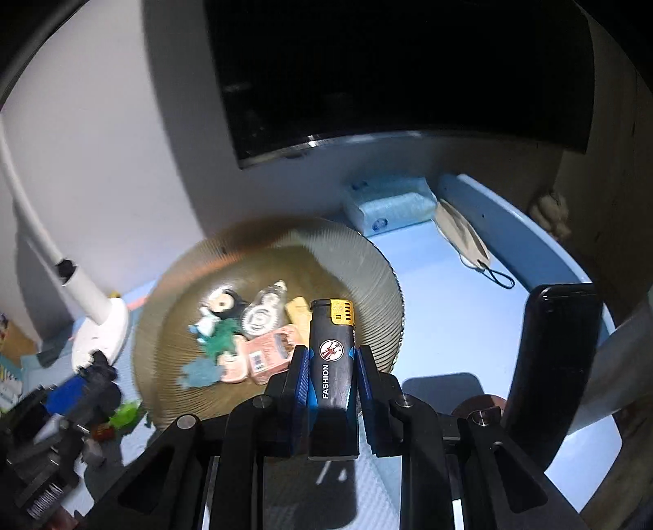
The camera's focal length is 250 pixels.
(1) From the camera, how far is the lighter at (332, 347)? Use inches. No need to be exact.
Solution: 5
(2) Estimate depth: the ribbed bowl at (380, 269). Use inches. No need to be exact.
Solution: 10
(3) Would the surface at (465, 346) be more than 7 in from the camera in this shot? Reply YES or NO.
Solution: YES
